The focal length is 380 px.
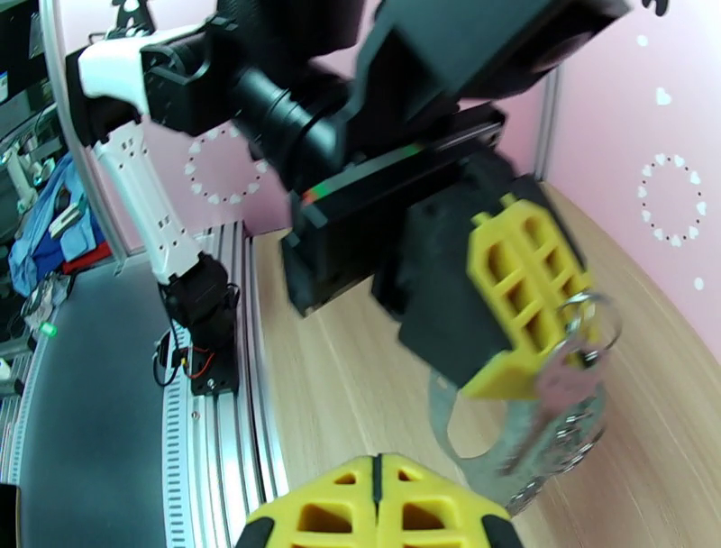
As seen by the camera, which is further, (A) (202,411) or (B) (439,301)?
(A) (202,411)

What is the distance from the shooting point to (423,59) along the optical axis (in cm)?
7.1

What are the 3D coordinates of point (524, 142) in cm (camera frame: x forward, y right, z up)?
(82.4, 36.4, 34.6)

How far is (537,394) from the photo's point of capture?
0.343 feet

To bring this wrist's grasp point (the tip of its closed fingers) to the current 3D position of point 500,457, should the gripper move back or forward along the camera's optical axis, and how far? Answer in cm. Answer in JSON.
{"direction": "forward", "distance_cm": 4.2}

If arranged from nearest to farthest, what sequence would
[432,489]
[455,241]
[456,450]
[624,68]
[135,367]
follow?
[432,489] → [455,241] → [456,450] → [135,367] → [624,68]

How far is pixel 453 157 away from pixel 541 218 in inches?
1.35

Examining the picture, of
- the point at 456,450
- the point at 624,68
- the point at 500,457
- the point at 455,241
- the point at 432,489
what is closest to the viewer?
the point at 432,489

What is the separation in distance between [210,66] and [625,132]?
2.469 feet

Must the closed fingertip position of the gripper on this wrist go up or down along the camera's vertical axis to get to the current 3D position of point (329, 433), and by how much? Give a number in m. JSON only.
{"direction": "down", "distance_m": 0.123}

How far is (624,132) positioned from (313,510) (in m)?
0.810

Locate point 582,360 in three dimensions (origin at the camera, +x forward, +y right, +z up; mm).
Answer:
(106, 66, -24)

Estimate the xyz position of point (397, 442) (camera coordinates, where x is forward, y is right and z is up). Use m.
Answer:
(0.409, 0.026, -0.178)

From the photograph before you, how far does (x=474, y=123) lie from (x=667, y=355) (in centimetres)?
56.5

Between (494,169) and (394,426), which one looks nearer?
(494,169)

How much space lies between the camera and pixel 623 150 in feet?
1.982

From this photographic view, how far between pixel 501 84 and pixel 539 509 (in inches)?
16.44

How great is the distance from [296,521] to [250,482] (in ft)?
1.241

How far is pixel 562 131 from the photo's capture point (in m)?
0.768

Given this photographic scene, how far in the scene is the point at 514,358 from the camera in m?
0.097

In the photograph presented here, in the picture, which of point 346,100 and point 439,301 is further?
point 346,100

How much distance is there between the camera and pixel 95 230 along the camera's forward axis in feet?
2.254

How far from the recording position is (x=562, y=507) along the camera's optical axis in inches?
12.85

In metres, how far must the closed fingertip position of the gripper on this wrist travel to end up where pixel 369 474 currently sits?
0.013

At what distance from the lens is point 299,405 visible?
1.466 ft

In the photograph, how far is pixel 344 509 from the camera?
70 millimetres

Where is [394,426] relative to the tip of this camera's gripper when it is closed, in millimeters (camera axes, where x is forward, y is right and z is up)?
(333, 20, -116)
